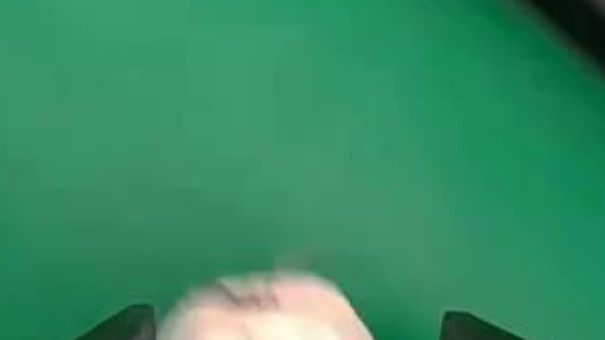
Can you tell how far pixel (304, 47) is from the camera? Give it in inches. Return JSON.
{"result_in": 6.3}
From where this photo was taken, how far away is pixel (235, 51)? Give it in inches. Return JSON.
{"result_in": 6.3}
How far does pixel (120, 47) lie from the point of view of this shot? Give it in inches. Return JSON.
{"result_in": 6.2}
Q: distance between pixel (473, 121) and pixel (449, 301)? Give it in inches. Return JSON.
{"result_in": 1.8}
